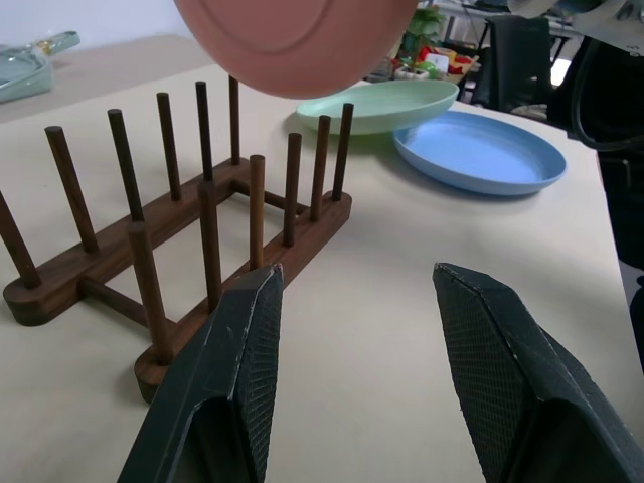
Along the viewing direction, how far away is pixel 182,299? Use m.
0.236 metres.
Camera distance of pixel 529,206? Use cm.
36.8 centimetres.
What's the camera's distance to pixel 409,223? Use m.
0.322 metres.
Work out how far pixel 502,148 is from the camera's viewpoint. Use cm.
45.3 centimetres.
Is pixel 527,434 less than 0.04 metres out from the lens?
No.
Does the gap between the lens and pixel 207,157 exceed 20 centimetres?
Yes.
